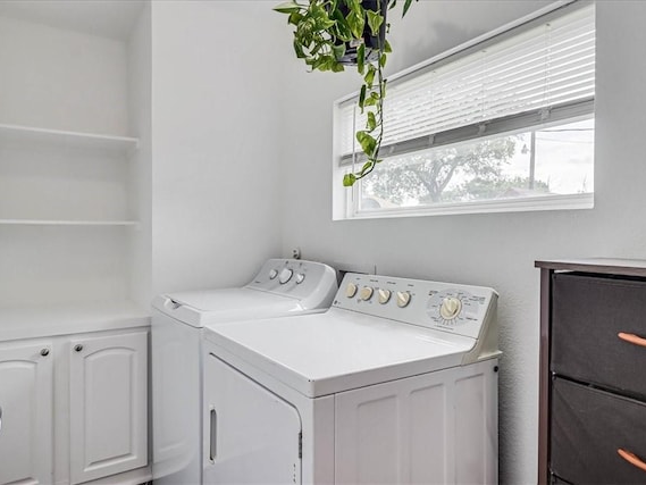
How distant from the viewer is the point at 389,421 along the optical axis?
1.09 m

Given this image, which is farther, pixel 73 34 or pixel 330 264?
pixel 73 34

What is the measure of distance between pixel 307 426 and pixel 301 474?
0.12 m

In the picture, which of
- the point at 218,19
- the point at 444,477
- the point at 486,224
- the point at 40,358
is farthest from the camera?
the point at 218,19

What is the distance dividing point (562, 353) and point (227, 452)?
0.98 meters

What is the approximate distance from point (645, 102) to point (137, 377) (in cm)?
223

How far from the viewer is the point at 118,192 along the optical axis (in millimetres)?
2734

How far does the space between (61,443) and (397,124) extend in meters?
2.10

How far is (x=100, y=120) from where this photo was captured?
2678 mm

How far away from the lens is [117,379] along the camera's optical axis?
2099 millimetres

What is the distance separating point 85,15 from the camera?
2407mm

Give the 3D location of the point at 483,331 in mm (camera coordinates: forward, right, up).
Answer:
(1312, 467, -259)

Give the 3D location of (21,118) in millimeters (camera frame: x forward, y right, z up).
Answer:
(2462, -1726, 707)

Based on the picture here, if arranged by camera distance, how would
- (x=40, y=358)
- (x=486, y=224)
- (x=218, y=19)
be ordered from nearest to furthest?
(x=486, y=224) → (x=40, y=358) → (x=218, y=19)

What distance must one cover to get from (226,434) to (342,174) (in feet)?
4.42

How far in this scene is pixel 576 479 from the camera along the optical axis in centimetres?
96

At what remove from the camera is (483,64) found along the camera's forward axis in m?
1.58

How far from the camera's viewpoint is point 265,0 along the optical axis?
2.31 meters

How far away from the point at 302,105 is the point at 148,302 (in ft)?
4.46

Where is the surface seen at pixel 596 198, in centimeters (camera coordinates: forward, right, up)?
(120, 72, 12)

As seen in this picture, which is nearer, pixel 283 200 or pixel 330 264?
pixel 330 264

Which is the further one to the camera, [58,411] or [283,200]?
[283,200]

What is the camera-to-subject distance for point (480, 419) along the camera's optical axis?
4.27 ft
